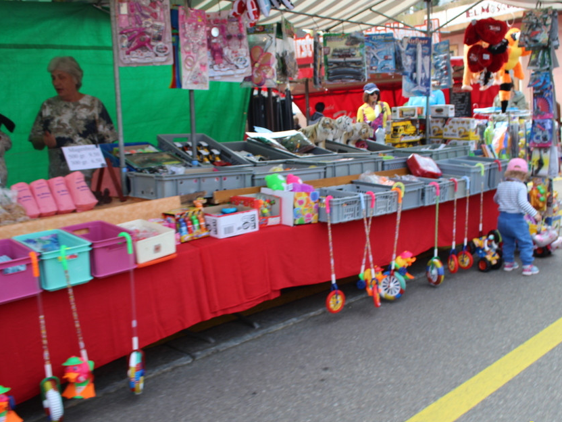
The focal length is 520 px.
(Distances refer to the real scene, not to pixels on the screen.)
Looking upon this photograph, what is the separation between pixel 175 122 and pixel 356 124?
2.52 m

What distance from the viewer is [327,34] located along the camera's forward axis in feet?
20.5

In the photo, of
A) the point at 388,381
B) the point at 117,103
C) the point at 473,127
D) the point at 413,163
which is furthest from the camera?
the point at 473,127

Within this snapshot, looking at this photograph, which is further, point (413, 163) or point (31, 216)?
point (413, 163)

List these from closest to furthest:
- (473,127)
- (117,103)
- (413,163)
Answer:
1. (117,103)
2. (413,163)
3. (473,127)

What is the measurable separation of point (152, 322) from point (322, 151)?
315cm

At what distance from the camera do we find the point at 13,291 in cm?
283

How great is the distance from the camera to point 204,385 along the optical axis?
3366 millimetres

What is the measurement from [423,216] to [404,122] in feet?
7.20

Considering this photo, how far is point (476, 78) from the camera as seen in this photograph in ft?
25.4

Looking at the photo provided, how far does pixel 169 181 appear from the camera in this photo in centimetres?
418

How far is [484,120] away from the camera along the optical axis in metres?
6.98

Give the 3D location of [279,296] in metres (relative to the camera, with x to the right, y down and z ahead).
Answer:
(-0.01, 0.78, 4.79)

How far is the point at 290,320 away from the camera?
170 inches

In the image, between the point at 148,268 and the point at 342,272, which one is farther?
the point at 342,272

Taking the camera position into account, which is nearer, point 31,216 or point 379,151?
point 31,216

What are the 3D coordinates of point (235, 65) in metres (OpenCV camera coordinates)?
(-0.43, -1.38, 4.98)

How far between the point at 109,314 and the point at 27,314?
0.46 metres

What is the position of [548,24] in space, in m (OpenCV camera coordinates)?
(3.21, -2.23, 6.06)

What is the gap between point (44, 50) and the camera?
5.98 metres

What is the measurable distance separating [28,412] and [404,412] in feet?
7.18

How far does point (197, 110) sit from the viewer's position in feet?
24.8

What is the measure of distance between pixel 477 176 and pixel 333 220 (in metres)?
2.14
